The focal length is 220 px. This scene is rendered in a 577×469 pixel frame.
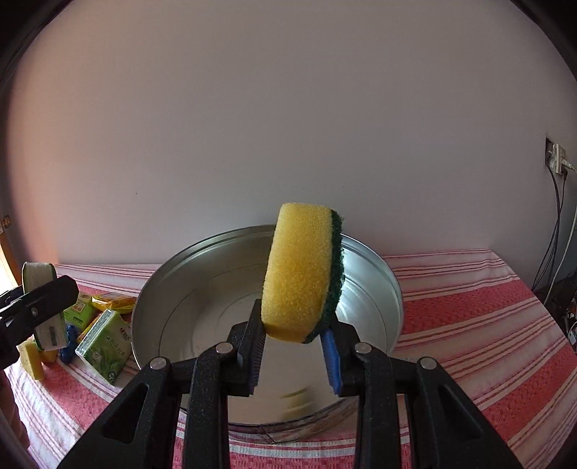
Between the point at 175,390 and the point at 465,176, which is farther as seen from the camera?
the point at 465,176

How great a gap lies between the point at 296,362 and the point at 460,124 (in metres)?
0.374

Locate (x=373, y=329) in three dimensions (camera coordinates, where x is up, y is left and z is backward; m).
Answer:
(-0.080, -0.080, -0.193)

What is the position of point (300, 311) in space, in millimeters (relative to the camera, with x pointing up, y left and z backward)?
(-26, -4, -86)

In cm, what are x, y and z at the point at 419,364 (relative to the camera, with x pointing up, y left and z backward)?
(-4.4, -4.8, -6.4)

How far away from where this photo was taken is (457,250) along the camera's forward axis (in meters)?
0.316

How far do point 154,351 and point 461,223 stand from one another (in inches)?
18.22

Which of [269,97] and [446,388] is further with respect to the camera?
[269,97]

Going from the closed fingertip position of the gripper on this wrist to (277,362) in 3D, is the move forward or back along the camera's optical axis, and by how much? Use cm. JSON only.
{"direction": "forward", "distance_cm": 5.3}

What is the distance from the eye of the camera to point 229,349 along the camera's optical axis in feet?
0.250

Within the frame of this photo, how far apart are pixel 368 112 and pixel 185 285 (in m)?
0.324

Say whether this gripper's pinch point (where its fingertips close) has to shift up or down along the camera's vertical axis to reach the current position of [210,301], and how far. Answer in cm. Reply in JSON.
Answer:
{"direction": "down", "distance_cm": 3.1}

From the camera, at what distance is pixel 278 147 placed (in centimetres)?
25.9

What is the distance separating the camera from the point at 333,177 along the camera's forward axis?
275mm

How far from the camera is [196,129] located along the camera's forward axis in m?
0.248

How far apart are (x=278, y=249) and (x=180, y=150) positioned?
263 millimetres

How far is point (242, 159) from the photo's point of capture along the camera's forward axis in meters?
0.269

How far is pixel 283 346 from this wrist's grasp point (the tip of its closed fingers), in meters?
0.089

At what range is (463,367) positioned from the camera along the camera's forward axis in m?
0.141

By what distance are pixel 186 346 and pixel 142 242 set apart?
235 mm

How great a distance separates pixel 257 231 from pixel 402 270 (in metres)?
0.210

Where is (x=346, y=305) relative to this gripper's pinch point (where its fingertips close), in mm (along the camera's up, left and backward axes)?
(-28, -60, -103)

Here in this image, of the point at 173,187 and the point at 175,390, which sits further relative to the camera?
the point at 173,187

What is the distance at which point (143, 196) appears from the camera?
0.295m

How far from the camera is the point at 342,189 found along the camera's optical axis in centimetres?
28.3
